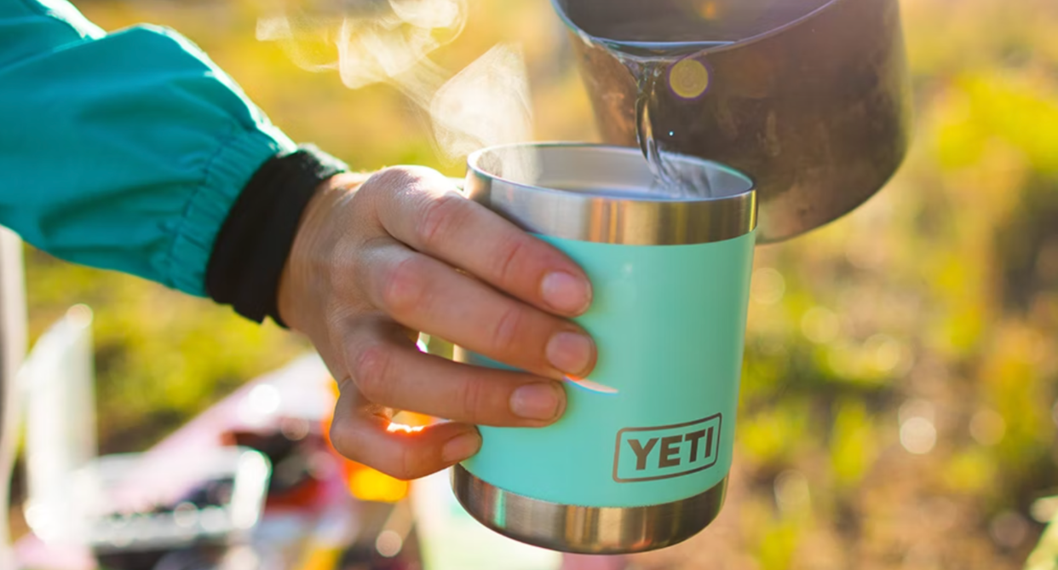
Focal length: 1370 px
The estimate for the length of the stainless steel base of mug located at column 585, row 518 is 7 cm.
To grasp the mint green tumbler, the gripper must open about 8 cm.
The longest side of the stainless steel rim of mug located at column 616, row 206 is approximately 8 cm.
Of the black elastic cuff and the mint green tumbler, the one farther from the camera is the black elastic cuff.
